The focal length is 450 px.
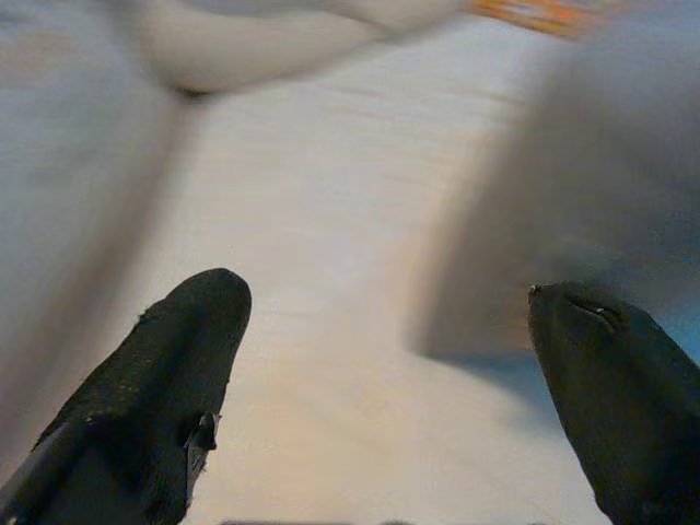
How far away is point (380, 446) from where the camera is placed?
0.286 meters

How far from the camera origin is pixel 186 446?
0.071 m

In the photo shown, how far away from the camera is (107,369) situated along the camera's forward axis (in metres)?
0.065

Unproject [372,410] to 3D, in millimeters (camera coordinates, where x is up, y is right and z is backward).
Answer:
(-100, 12, -305)

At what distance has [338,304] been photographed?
38.8 cm

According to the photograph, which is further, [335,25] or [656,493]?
[335,25]

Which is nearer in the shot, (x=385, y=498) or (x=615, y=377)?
(x=615, y=377)

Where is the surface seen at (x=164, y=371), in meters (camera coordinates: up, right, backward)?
(-0.015, -0.028, -0.064)

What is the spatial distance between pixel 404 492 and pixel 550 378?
0.666ft

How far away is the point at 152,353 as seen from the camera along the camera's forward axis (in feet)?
0.217

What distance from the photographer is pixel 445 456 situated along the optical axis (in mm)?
272

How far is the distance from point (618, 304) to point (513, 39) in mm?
877

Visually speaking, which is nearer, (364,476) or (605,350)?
(605,350)

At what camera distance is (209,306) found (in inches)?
3.26

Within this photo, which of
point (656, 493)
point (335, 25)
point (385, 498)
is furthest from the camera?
point (335, 25)

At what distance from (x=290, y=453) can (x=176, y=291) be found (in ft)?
0.783

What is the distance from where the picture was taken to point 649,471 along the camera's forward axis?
0.065m

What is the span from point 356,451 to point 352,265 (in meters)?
0.182

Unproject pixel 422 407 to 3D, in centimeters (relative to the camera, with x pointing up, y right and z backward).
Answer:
(-9.6, 4.6, -29.9)

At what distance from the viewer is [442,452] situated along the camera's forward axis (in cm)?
27.4

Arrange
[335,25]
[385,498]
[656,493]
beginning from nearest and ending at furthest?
[656,493]
[385,498]
[335,25]

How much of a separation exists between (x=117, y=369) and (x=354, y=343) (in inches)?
11.53

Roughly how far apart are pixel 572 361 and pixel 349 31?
1.030 metres
